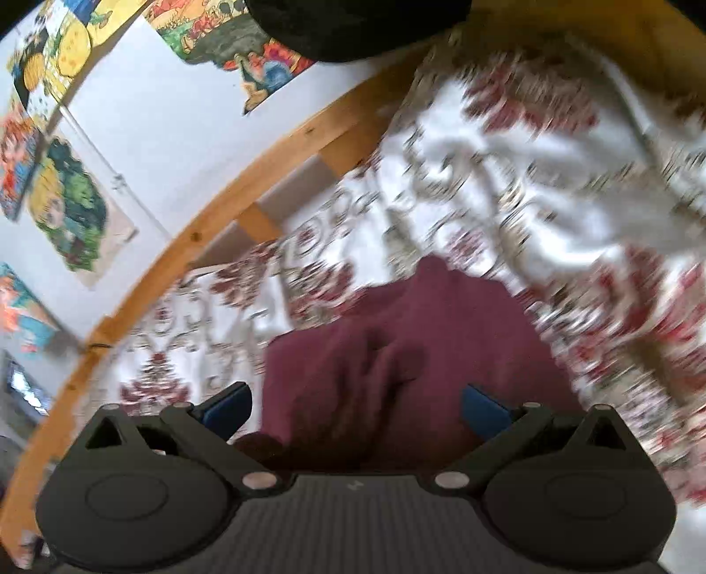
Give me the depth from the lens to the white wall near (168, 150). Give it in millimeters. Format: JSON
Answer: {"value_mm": 514}
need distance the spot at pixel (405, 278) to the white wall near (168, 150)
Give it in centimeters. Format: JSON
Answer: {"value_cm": 54.6}
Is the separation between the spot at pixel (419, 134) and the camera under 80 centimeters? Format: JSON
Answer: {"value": true}
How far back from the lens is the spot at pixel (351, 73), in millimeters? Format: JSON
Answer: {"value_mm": 473}
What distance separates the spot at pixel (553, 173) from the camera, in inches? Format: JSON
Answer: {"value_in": 8.6}
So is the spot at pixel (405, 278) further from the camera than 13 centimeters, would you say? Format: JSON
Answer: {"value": true}
